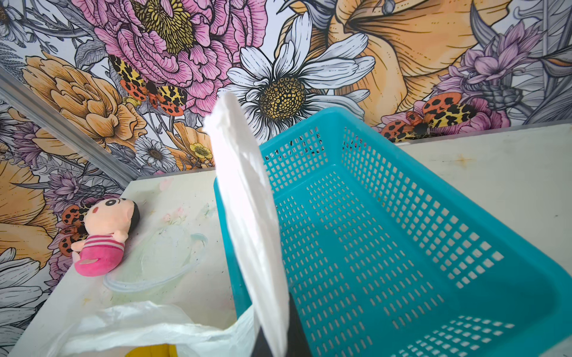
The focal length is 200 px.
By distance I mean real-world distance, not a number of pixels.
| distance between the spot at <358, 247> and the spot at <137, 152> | 678 millimeters |
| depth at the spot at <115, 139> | 595 millimeters |
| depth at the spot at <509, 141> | 329 millimeters |
